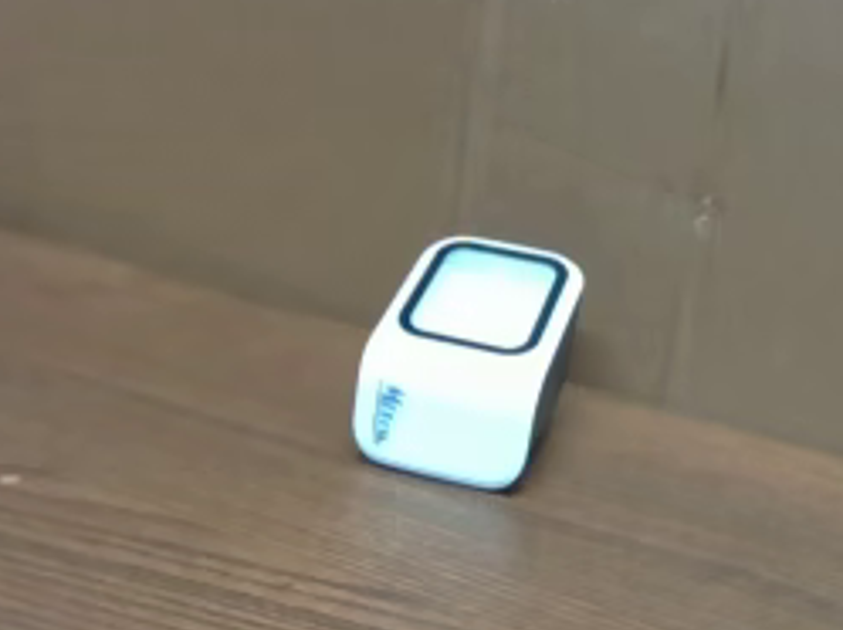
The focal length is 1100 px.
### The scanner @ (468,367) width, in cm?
9.6 cm

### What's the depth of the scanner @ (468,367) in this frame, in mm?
522 mm

